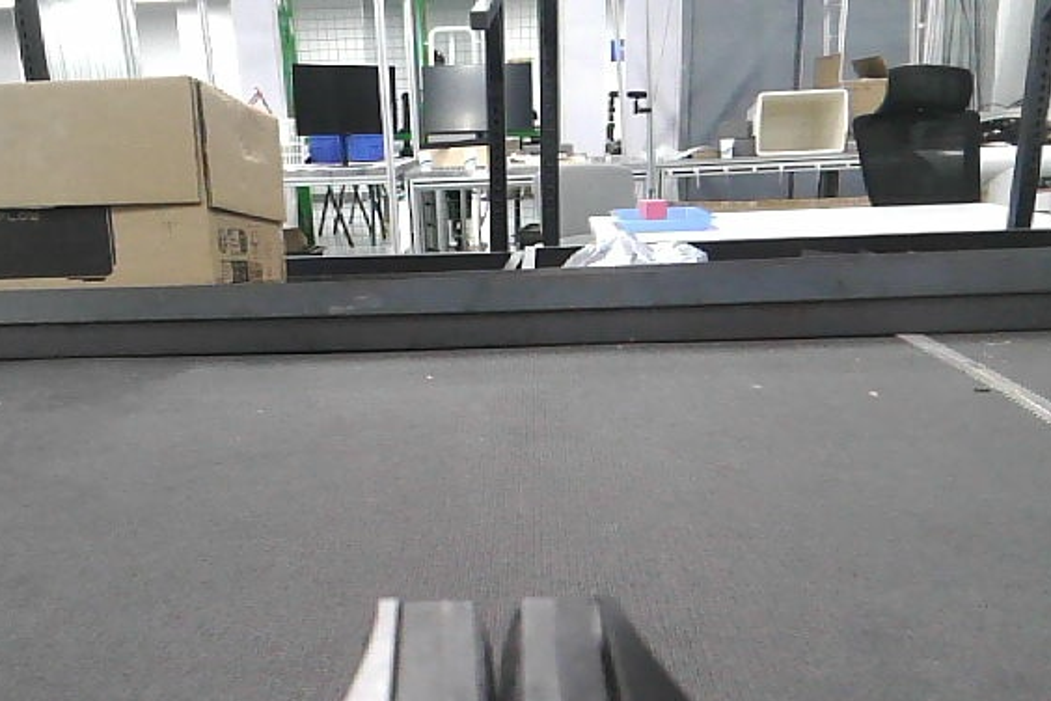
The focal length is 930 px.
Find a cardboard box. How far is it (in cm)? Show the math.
Location: (51, 185)
Opposite edges: (88, 82), (93, 283)
Size in the image = sqrt((93 - 88)^2 + (283 - 82)^2) = 201 px
Real size: about 20.5 cm
Distance = focal length * real size / size in the image = 930 * 20.5 / 201 = 94.9 cm
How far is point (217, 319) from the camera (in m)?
0.992
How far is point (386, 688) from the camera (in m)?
0.098
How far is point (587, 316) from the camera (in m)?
0.966
